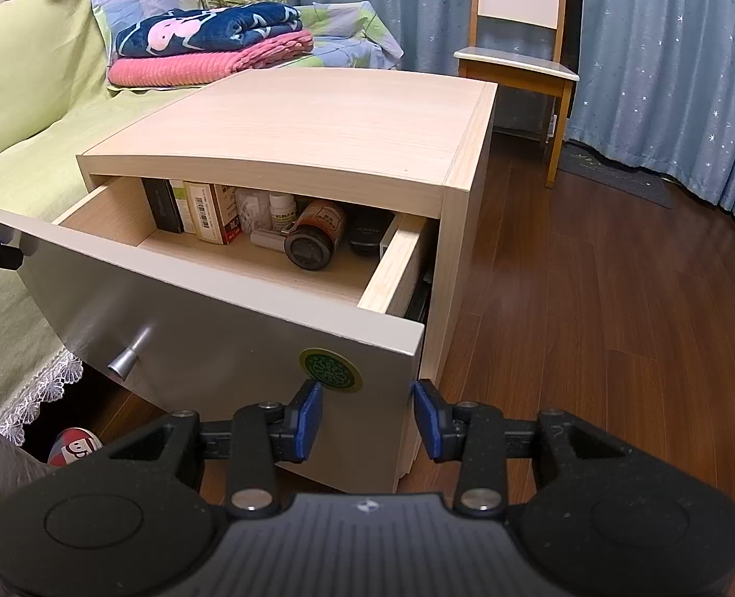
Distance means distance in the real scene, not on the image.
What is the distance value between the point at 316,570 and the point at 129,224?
1.468ft

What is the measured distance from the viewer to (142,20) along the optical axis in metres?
0.790

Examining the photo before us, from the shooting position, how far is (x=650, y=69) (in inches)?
41.73

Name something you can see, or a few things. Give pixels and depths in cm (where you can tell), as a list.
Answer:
- dark jar (316, 236): 34.4 cm
- small knob (127, 357)

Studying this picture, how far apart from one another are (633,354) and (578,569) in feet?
2.845

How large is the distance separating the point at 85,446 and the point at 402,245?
0.612m

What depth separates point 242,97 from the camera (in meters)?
0.392

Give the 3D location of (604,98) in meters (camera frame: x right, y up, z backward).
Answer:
(0.998, 0.831, -1.271)

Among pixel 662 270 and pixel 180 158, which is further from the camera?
pixel 662 270

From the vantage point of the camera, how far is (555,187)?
1223mm

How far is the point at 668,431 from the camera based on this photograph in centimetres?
55.9

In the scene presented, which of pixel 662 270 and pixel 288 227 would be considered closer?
pixel 288 227

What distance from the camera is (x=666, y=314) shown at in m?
0.781

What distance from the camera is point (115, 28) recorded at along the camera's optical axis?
0.780 meters

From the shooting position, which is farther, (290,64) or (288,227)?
(290,64)

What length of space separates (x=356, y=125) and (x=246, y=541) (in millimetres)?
306

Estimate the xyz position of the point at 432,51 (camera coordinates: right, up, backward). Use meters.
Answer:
(0.278, 1.037, -1.406)

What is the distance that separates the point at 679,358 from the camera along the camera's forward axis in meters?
0.681
